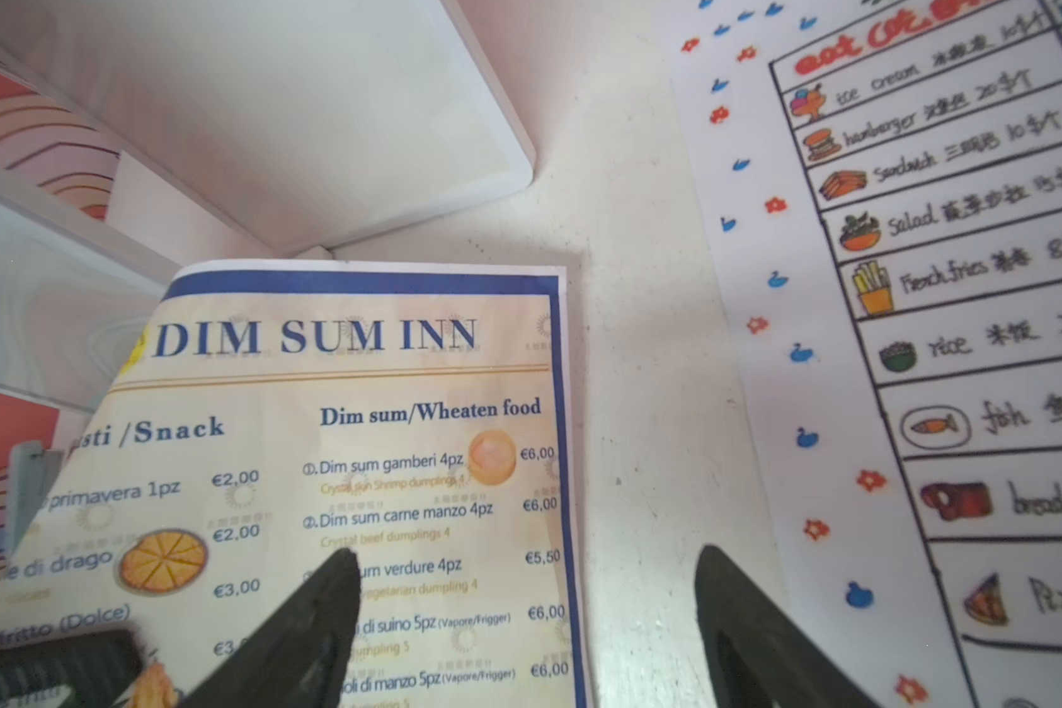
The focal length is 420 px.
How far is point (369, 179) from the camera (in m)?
0.236
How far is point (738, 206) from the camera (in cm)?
16.9
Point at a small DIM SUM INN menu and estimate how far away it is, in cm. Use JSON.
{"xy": [333, 404], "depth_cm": 16.4}
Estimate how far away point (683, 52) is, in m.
0.196
